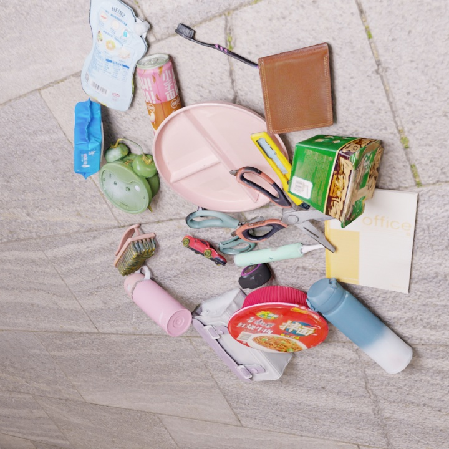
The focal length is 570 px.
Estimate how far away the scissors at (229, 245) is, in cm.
105.3
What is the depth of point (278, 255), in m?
1.03
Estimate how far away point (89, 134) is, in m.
1.04
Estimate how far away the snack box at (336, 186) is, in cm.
84.1
